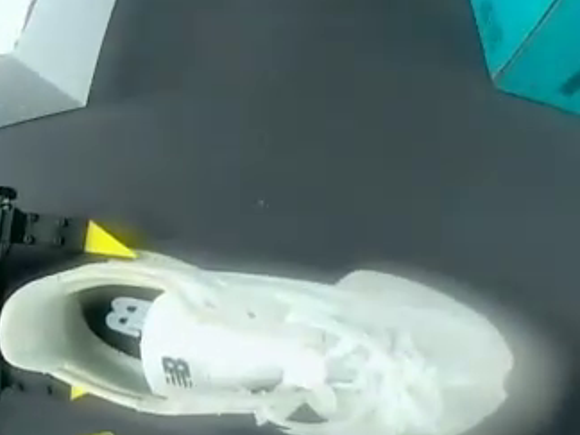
Determine whether point (269, 378) is positioned at a distance of less than 6.9 cm from the camera. (Y/N) N
Determine whether the shoe at (253, 344) is positioned at a distance of less than 7 cm from the camera. (Y/N) N
Determine whether point (455, 163) is positioned at a distance of less than 50 cm from the camera. (Y/N) Y
Determine whether point (439, 17) is positioned at a distance of less than 20 cm from the camera. (Y/N) N
Determine whether point (437, 249) is positioned at a distance of less than 10 cm from the camera. (Y/N) N
Determine whether point (375, 15) is positioned at a distance of less than 10 cm from the camera. (Y/N) N
Measure the shoe at (253, 344) to point (375, 15), straight line. In cm, please. Answer in a sentence. The Euclidean distance from the shoe at (253, 344) to point (375, 15) measures 27.1 cm.
I'd like the distance from the camera to point (167, 231). In cm, please. Answer in a sentence. Point (167, 231) is at a depth of 25.9 cm.
